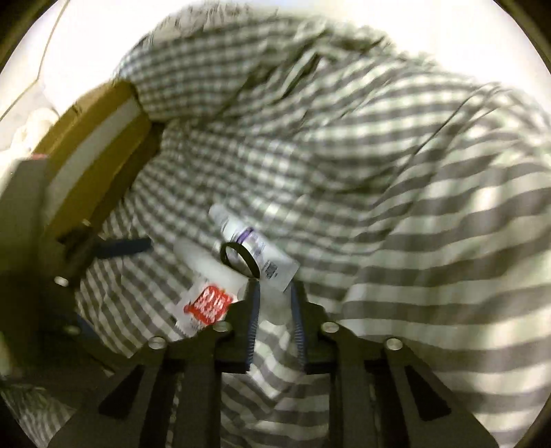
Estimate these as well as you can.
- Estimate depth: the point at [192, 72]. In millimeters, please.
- I'd say 181 mm.
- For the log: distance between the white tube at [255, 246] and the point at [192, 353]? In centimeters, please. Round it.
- Best guess: 11 cm.
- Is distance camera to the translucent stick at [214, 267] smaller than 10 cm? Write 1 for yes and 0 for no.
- 0
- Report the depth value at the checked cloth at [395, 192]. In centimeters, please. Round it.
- 15 cm or so.
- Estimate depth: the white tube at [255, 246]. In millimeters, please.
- 169 mm.
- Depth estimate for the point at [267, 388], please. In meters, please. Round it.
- Close to 0.11 m.
